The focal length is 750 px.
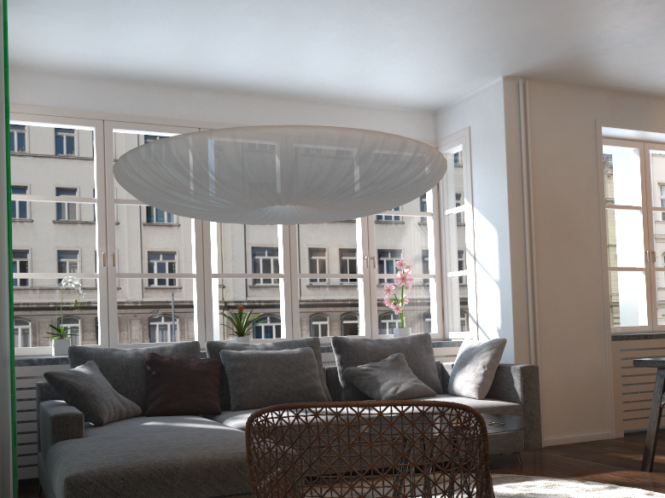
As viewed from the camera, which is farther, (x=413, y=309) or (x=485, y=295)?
(x=413, y=309)

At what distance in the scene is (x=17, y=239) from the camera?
58.4 meters

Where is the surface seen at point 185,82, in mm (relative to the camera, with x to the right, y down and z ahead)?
(-1077, -1219, 5682)

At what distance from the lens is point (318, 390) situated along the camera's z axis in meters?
4.94

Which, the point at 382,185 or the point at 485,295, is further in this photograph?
the point at 485,295

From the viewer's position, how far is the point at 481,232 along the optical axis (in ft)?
19.6

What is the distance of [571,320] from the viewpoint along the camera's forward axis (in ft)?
19.0

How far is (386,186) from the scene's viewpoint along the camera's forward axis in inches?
122

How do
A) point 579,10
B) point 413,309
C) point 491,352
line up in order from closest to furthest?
1. point 579,10
2. point 491,352
3. point 413,309

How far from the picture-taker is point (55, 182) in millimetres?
59085

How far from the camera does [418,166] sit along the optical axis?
3061 mm

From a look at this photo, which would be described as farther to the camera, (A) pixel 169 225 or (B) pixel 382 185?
(A) pixel 169 225

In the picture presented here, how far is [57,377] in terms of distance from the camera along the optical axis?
4.14m

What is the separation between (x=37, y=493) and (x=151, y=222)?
184 ft

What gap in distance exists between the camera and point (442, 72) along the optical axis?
563 cm

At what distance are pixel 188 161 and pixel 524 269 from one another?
11.4ft

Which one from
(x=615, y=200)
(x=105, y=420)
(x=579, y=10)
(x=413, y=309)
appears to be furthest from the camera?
(x=413, y=309)

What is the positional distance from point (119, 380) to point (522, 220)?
3124 millimetres

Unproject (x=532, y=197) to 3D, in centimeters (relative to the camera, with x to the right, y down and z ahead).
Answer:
(151, -39, 572)

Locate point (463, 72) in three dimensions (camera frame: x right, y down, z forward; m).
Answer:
(0.97, -1.29, 5.67)

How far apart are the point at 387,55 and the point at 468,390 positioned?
235 centimetres

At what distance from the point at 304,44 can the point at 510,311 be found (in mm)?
2410

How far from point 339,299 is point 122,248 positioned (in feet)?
57.3
